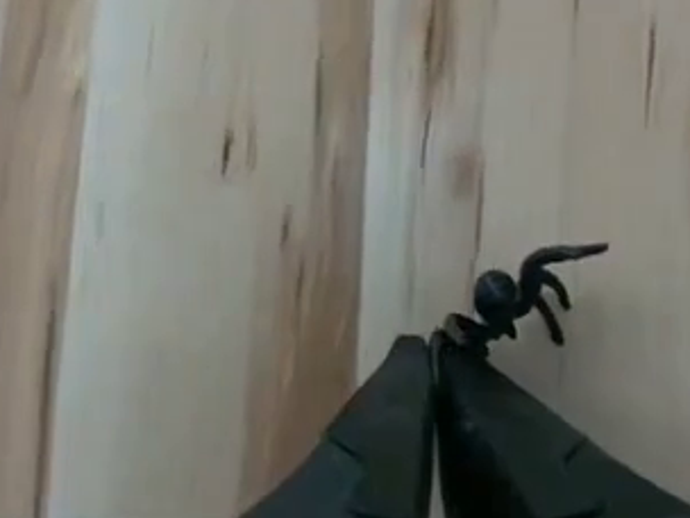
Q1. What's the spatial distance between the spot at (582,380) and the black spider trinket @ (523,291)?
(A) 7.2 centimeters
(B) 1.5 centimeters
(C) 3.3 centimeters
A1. B

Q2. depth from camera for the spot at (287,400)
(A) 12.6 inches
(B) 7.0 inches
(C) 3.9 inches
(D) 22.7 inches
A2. C

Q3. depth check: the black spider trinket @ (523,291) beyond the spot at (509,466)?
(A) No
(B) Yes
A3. B

